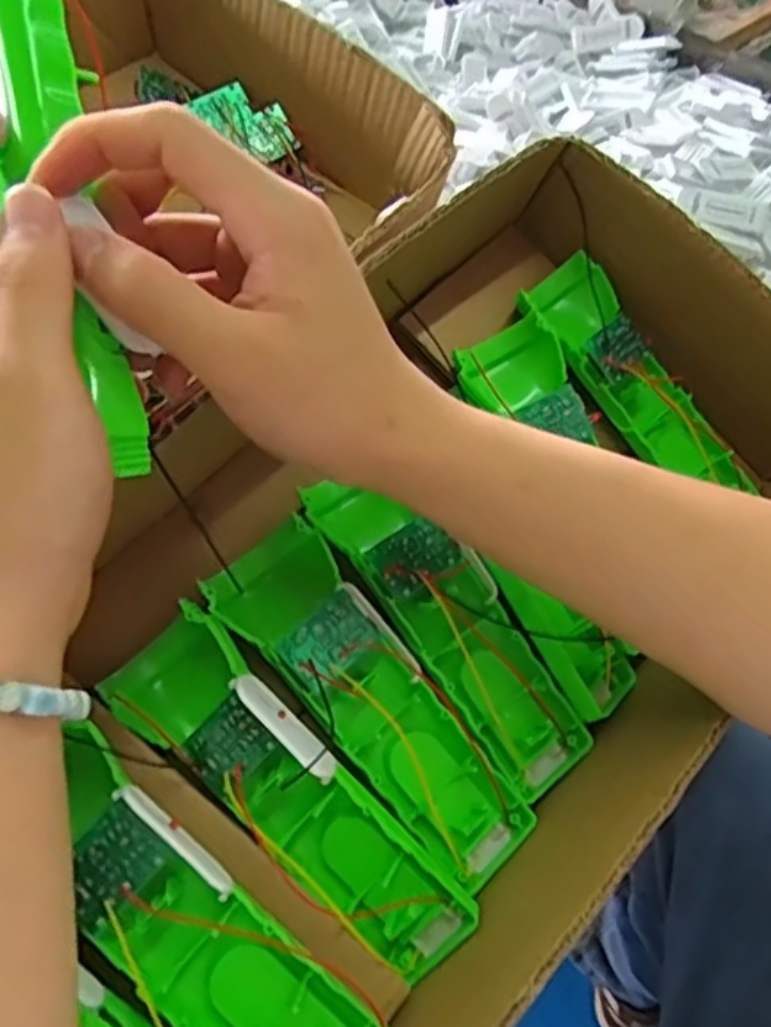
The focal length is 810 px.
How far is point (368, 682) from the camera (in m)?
0.32
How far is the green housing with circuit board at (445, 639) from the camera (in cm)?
34.1
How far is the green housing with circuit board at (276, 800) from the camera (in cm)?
30.2
